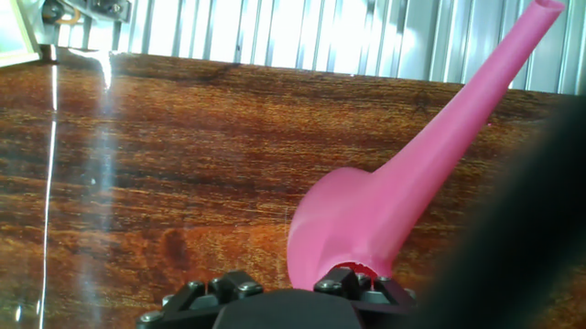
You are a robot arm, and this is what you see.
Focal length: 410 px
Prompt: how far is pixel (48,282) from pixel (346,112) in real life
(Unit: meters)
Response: 0.444 meters

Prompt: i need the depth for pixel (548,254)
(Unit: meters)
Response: 0.509 meters

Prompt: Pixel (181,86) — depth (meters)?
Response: 0.531 meters

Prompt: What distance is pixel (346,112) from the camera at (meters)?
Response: 0.521 meters

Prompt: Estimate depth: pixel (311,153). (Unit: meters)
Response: 0.523 meters

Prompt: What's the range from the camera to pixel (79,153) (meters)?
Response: 0.537 meters

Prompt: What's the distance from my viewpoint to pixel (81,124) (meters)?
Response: 0.536 meters

